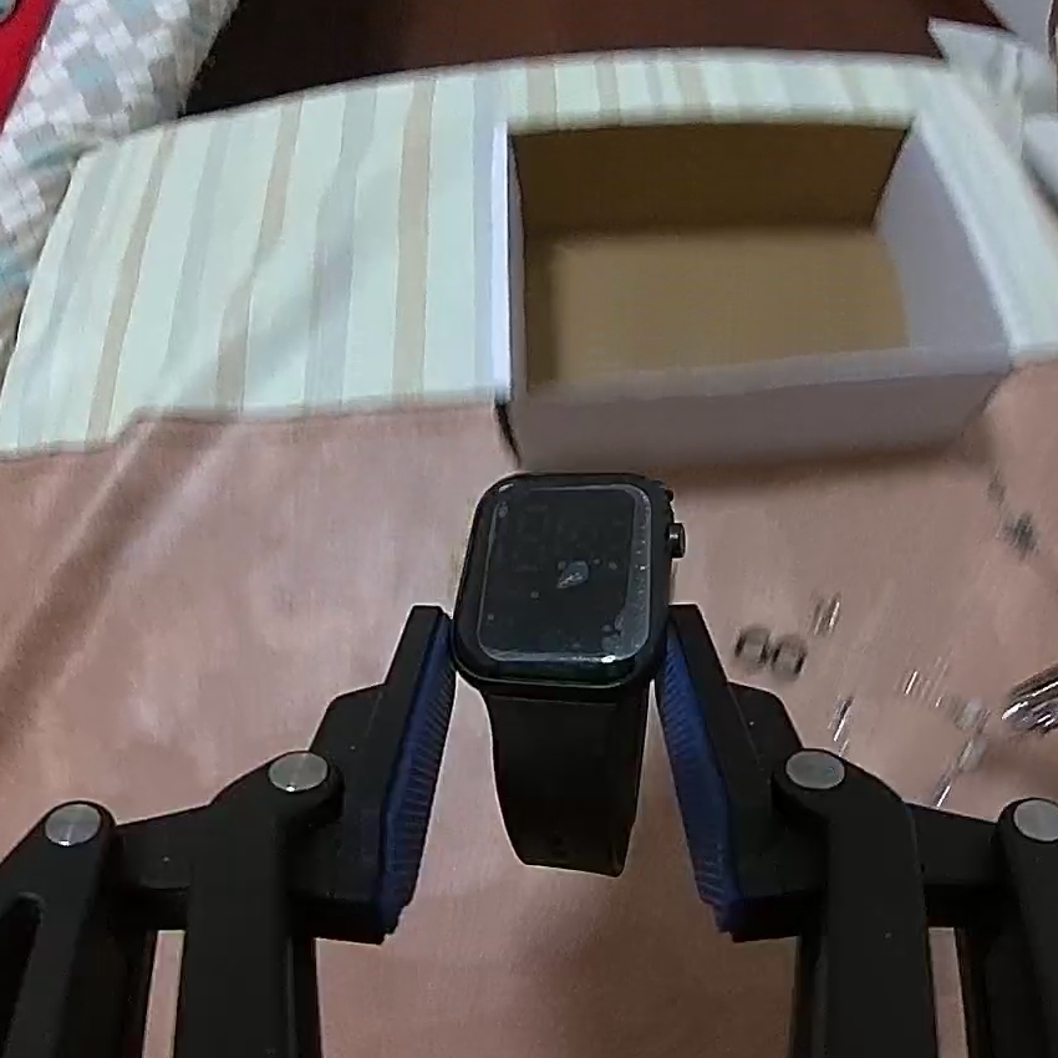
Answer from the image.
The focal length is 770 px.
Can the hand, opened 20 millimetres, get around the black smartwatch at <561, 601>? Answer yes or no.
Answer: No
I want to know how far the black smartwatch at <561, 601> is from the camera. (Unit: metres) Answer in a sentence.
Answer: The estimated depth of the black smartwatch at <561, 601> from the camera is 0.113 metres.
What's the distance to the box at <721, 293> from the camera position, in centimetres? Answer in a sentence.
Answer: Looking through the camera, the box at <721, 293> is about 32.3 centimetres away.
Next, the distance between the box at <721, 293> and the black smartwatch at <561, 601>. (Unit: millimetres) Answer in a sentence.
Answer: A string stretched from the box at <721, 293> to the black smartwatch at <561, 601> would measure 238 millimetres.
